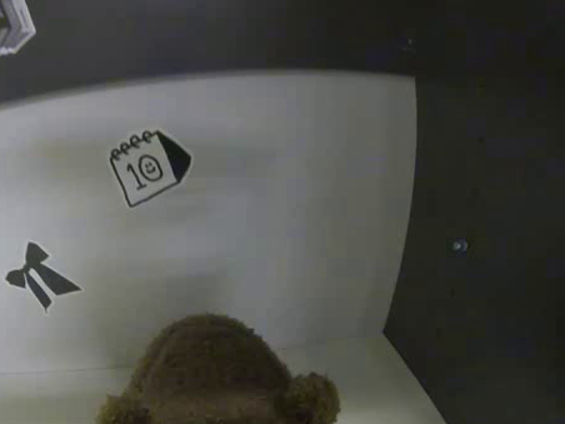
[INFO] farther-by pixel (x=298, y=201) vs pixel (x=208, y=403): 124 millimetres
[INFO] pixel (x=356, y=175) distance from lens: 248 millimetres
[INFO] pixel (x=460, y=360)-pixel (x=318, y=195) closer to camera: pixel (x=460, y=360)
[INFO] estimated depth of pixel (x=35, y=333): 217 millimetres
[INFO] 3D distance between pixel (x=35, y=333) and pixel (x=298, y=201): 198 millimetres
[INFO] range to pixel (x=286, y=71): 215 millimetres
[INFO] measured distance pixel (x=208, y=403) to pixel (x=356, y=175): 176 millimetres
